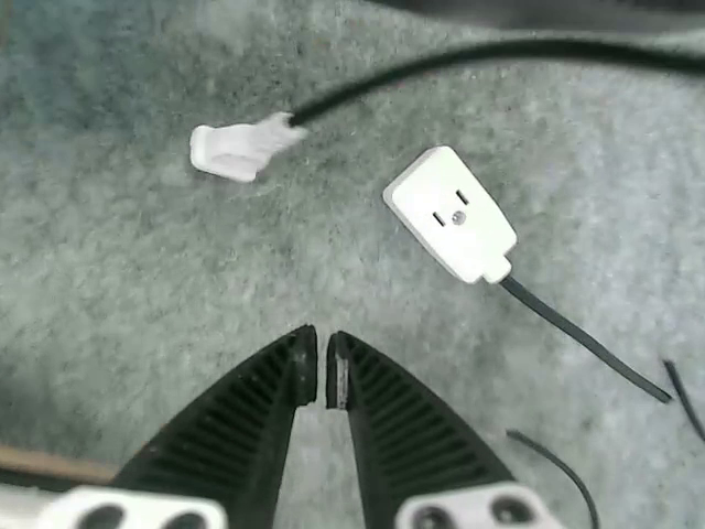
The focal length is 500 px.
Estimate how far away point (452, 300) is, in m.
0.217
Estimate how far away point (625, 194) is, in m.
0.227
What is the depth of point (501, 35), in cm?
20.1
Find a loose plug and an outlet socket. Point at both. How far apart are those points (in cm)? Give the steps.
Loose plug: at (230, 153), depth ≈ 18.3 cm
Outlet socket: at (452, 215), depth ≈ 19.1 cm
Difference in the image plane ≈ 8.6 cm
Depth difference = 19.1 − 18.3 = 0.8 cm
Distance = √(difference in the image plane² + depth difference²) = √(8.6² + 0.8²) = 8.6 cm
